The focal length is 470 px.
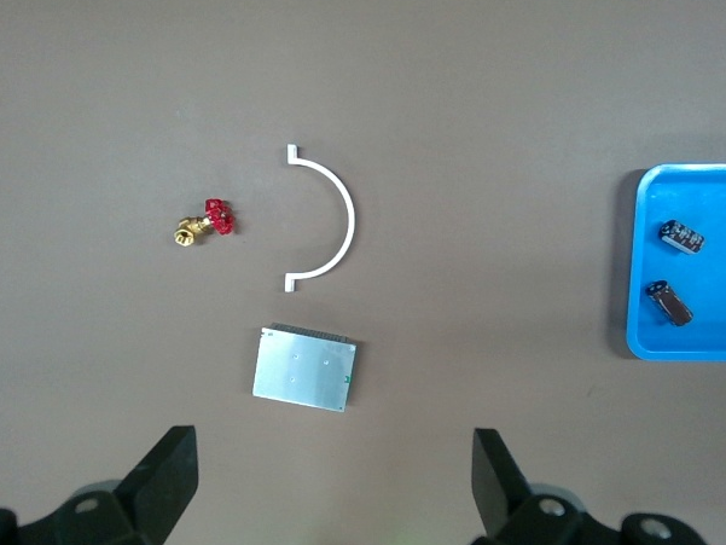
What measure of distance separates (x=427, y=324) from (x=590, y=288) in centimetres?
23.5

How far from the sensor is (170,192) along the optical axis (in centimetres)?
65.2

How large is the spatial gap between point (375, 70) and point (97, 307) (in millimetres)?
516

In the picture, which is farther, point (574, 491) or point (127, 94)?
point (574, 491)

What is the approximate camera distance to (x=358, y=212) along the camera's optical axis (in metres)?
0.65

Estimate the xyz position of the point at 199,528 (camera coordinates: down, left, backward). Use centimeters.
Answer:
(39.6, 25.2, -71.4)

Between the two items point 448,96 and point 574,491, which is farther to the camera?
point 574,491

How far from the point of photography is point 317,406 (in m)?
0.65

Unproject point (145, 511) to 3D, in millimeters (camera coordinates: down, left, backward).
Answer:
(60, 55, -117)

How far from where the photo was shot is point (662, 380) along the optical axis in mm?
668

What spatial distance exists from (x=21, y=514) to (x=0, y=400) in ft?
0.60

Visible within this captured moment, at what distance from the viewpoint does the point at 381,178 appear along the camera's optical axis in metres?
0.64

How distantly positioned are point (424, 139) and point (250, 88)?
0.24 meters

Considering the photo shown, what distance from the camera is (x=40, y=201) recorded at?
0.66 metres

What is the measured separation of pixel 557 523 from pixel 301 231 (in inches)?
22.86

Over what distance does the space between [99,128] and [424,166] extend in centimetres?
45.0

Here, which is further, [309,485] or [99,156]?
[309,485]

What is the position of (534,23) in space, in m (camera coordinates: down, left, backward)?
(-0.327, -0.225, -0.612)

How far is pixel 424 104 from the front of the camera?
0.63 metres

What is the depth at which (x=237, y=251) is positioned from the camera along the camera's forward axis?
0.66m

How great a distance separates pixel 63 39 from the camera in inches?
24.80
